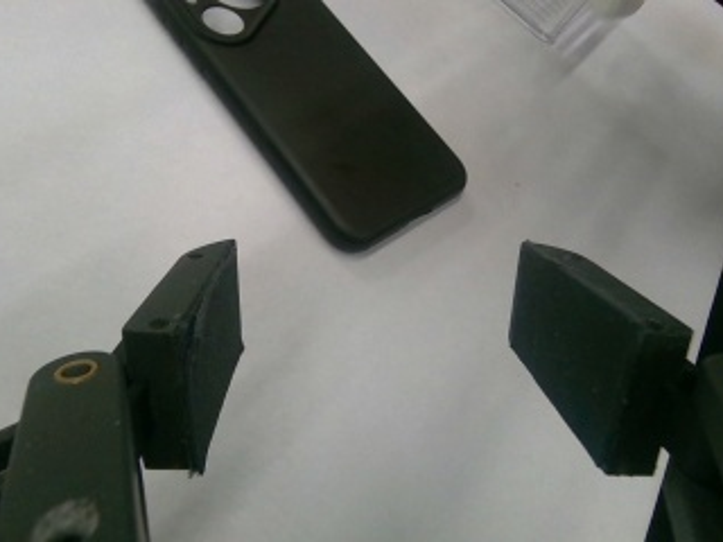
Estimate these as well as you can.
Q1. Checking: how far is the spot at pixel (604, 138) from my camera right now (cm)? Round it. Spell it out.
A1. Twenty-nine centimetres.

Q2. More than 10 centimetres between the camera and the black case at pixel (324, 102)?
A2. Yep.

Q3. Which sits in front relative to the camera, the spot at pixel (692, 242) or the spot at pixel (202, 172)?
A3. The spot at pixel (202, 172).

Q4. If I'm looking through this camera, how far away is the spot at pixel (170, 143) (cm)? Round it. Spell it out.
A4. Eighteen centimetres.

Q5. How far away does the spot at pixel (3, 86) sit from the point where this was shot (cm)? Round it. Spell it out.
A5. Sixteen centimetres.

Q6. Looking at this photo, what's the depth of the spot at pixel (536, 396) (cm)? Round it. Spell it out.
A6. Nineteen centimetres.

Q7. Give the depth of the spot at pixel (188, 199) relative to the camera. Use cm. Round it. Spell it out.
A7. Seventeen centimetres.

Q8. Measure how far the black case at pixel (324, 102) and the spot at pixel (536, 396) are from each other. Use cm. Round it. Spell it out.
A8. Fourteen centimetres.

